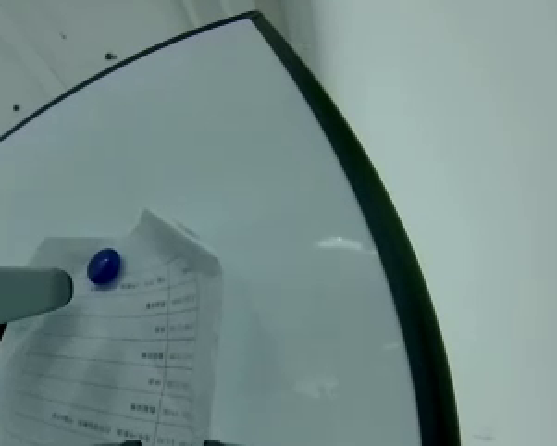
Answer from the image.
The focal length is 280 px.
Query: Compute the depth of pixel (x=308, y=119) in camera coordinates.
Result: 25.5 cm.
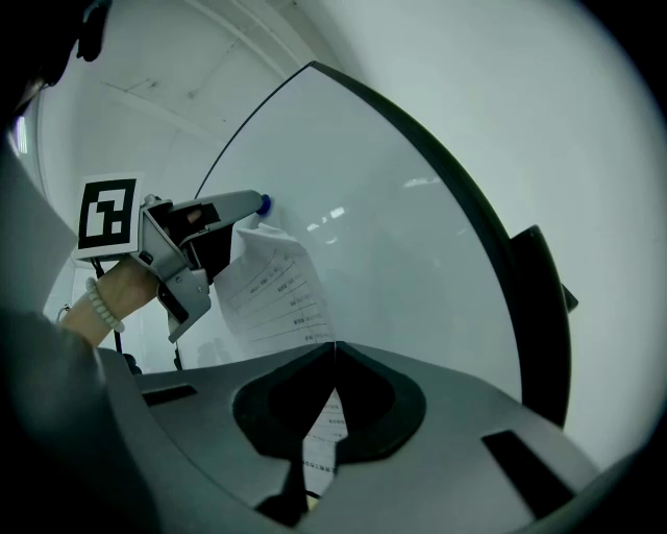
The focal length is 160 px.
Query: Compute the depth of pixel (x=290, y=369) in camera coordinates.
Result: 6.7 cm.
